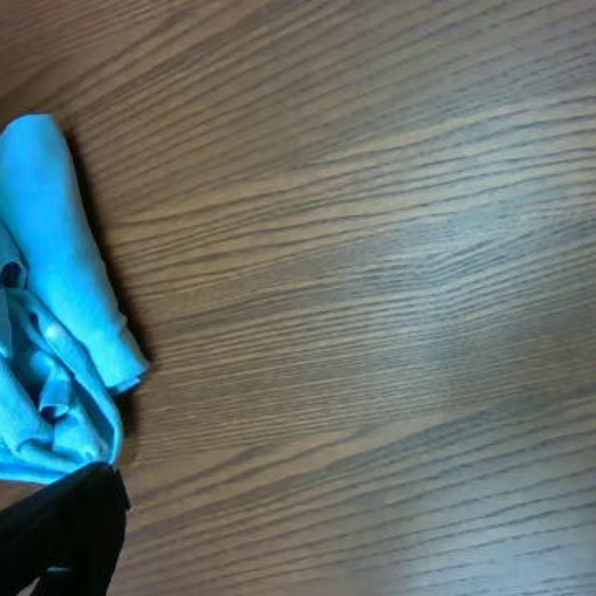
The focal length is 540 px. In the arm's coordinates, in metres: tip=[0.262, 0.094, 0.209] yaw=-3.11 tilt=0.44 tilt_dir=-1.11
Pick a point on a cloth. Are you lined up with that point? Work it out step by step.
Cloth: pixel (12, 353)
Going straight down, the gripper lands at: (450, 345)
Error right in the image ≈ -0.252 m
Error up in the image ≈ -0.006 m
Image right, in the arm's axes = (cos(yaw), sin(yaw)) = (cos(-3.11), sin(-3.11)) = (-1.000, -0.032)
Image up, in the arm's axes = (-sin(yaw), cos(yaw)) = (0.032, -1.000)
Move = error right · image right + error up · image up = -0.252 · (-1.000, -0.032) + (-0.006) · (0.032, -1.000) = (0.252, 0.014) m
Target = tip + move = (0.262, 0.094) + (0.252, 0.014) = (0.514, 0.108) m
Distance to move = √(0.252² + 0.014²) = 0.252 m
Lined up (within 0.02 m)? 0.252 ≥ 0.02, so no
